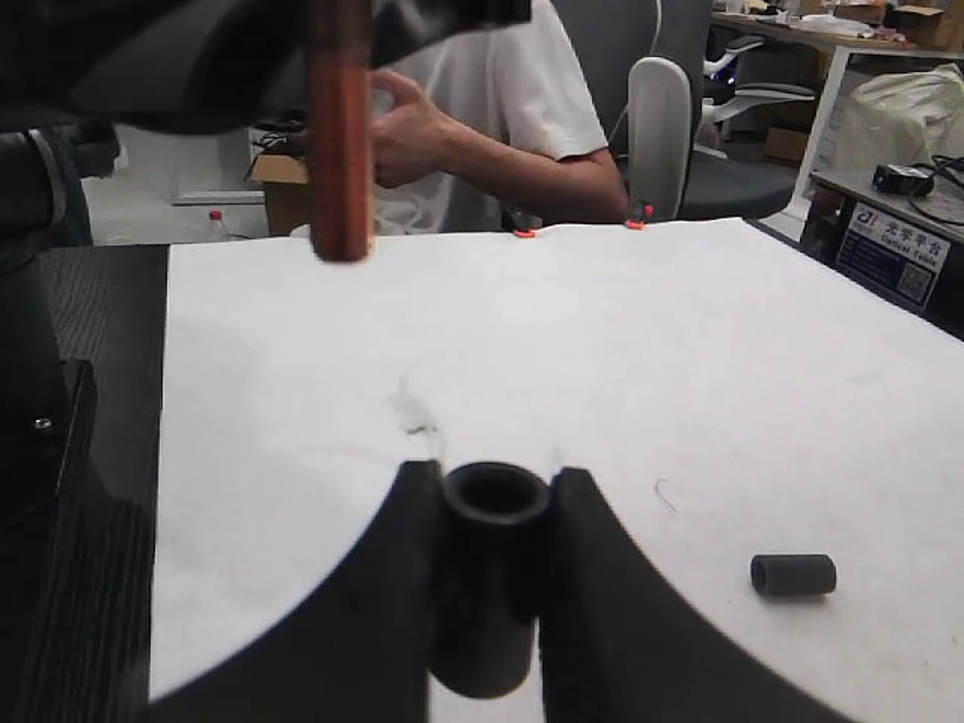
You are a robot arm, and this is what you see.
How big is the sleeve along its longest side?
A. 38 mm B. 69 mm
A

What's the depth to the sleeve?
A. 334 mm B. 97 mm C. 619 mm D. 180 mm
A

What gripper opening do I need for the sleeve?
18 mm

